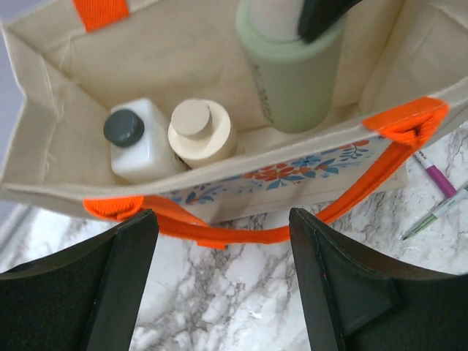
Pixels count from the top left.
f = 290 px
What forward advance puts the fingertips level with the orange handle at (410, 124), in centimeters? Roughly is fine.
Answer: 3 centimeters
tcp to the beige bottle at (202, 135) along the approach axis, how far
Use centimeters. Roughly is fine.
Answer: 13 centimeters
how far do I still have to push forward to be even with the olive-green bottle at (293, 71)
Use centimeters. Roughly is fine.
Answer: 8 centimeters
